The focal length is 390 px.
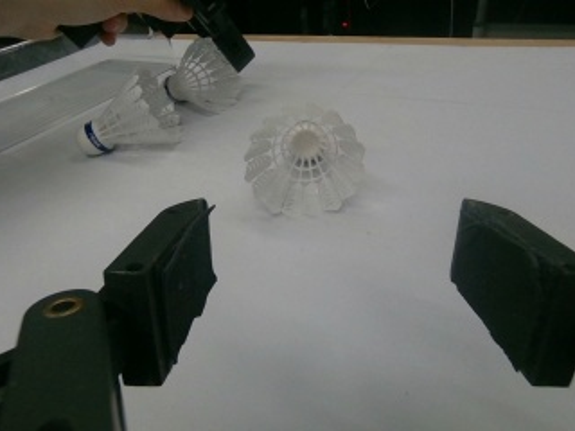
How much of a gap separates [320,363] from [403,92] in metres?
0.27

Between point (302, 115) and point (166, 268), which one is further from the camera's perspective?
point (302, 115)

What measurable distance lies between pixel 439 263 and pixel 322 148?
0.09 meters

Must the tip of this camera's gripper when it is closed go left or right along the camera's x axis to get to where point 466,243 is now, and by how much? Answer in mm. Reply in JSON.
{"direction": "right", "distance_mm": 32}

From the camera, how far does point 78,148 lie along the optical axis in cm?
33.7

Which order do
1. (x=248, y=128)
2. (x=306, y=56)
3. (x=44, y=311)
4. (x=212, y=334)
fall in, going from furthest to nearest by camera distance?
1. (x=306, y=56)
2. (x=248, y=128)
3. (x=212, y=334)
4. (x=44, y=311)

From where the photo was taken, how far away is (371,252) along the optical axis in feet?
0.63

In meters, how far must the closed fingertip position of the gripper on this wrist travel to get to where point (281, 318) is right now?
0.07

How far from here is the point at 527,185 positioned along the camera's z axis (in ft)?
0.71

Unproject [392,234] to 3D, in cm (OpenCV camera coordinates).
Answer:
(5.4, 1.0, 20.0)

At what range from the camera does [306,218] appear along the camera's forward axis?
219 millimetres

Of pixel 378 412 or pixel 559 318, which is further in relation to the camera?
pixel 378 412

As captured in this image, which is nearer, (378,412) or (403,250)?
(378,412)

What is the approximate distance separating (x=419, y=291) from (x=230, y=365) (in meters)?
0.09

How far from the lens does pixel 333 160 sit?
220mm

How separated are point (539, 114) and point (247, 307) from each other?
0.26 m

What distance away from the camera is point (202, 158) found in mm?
293

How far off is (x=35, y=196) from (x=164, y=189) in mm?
99

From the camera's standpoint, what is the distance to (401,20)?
1430 mm

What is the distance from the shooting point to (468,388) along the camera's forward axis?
0.435 ft

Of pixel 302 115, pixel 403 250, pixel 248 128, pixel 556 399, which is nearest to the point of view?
pixel 556 399

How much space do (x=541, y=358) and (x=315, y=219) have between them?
5.89 inches

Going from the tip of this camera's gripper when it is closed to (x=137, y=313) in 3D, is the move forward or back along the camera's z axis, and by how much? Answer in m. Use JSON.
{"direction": "back", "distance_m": 0.040}

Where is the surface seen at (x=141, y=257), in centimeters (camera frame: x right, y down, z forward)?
(-2.8, 0.8, 7.6)

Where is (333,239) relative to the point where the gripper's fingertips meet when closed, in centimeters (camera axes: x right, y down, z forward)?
(1.1, 0.4, 9.1)

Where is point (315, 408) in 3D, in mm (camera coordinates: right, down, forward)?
(10, 67, 135)

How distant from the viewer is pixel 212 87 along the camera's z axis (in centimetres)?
37.2
